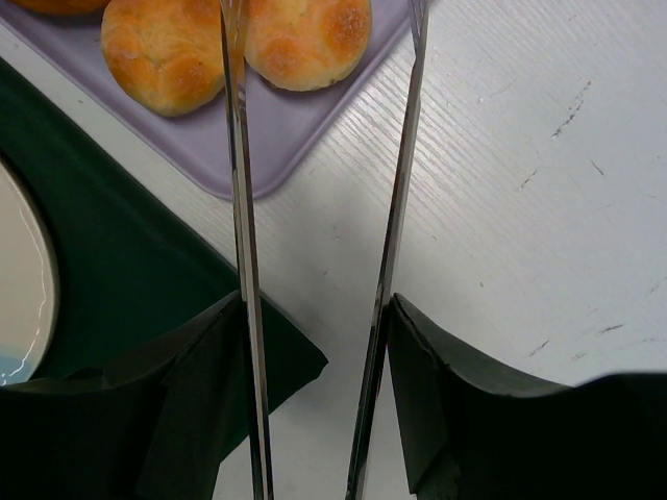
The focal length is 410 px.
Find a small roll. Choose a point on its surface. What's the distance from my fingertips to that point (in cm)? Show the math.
Where the fingertips would meet: pixel (316, 301), depth ≈ 14.9 cm
Small roll: pixel (306, 44), depth ≈ 18.9 cm
Forward = object depth − fingertip depth = 18.9 − 14.9 = 4.0 cm
Right of the fingertips ≈ -0.6 cm
Down from the fingertips ≈ -11.5 cm
Total distance = √(forward² + right² + down²) = √(4.0² + (-0.6)² + (-11.5)²) = 12.2 cm
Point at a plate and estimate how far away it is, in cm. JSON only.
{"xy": [28, 304], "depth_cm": 24.4}
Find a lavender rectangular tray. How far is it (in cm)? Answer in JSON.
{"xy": [286, 122], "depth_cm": 22.9}
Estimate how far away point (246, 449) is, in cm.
27.5
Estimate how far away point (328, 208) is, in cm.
24.2
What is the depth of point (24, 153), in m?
0.228
